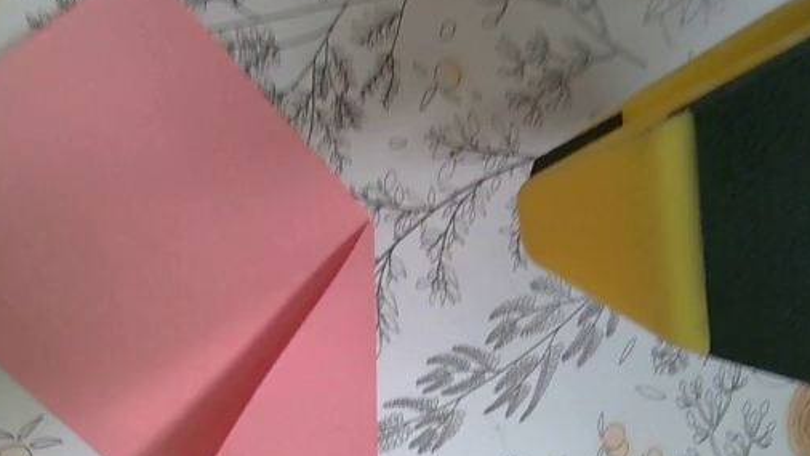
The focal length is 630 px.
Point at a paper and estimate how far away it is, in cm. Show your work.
Pixel: (108, 215)
Opposite edges: (38, 399), (314, 156)
Span in the image = √((314 - 38)² + (399 - 156)²) = 368 px
Real span ≈ 9.6 cm
Depth = focal length × real span / span in the image = 630 × 9.6 / 368 = 16.4 cm
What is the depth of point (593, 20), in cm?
20.9
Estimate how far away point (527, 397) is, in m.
0.200
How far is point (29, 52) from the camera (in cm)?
15.0
